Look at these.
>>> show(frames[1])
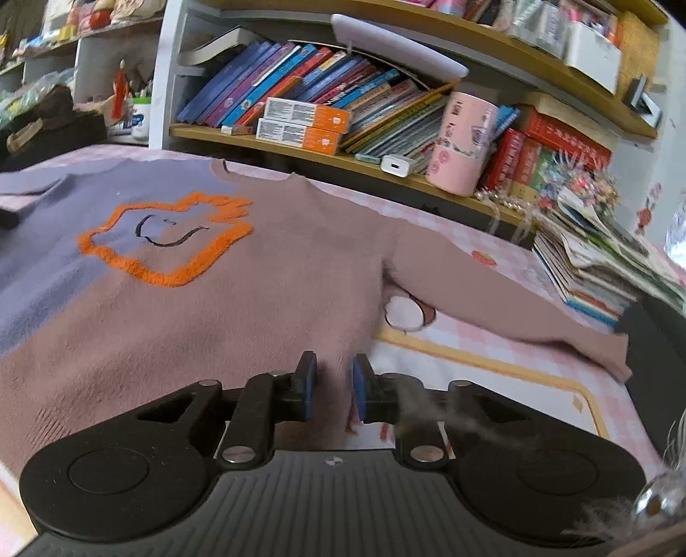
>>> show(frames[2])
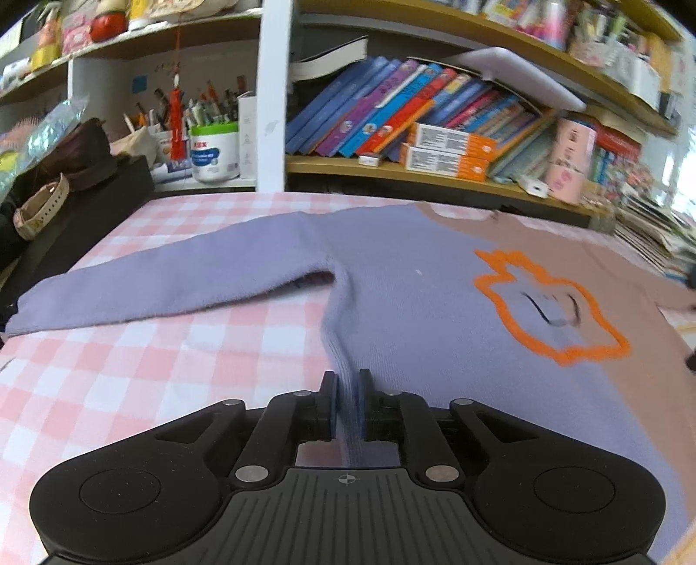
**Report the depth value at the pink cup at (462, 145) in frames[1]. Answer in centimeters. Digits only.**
43

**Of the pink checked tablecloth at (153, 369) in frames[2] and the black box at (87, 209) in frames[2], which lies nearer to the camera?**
pink checked tablecloth

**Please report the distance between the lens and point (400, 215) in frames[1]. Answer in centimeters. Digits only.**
44

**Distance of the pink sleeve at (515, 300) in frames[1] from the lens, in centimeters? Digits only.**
27

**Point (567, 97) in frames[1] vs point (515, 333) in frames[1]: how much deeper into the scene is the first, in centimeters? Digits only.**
16

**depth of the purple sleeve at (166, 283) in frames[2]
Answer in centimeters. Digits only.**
23

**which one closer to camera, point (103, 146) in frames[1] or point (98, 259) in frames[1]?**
point (98, 259) in frames[1]

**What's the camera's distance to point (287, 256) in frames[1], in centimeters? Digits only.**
26

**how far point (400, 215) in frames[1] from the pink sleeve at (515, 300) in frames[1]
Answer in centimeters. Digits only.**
22

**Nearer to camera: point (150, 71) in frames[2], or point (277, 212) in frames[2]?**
point (277, 212) in frames[2]

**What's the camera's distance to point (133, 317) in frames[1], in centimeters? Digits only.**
16

